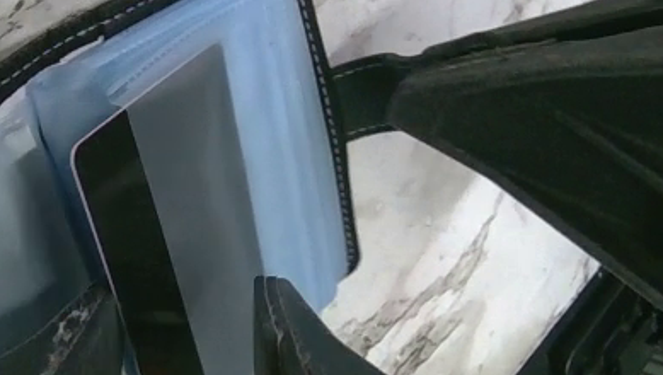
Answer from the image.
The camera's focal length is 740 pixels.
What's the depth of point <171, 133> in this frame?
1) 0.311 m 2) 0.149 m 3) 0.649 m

2

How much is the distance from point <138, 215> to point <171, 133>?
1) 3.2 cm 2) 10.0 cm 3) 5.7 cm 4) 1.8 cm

4

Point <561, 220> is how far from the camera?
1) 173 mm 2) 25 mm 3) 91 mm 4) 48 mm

1

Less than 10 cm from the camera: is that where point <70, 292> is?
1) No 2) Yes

1

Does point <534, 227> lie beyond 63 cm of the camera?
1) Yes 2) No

2

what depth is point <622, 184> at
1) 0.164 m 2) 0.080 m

1

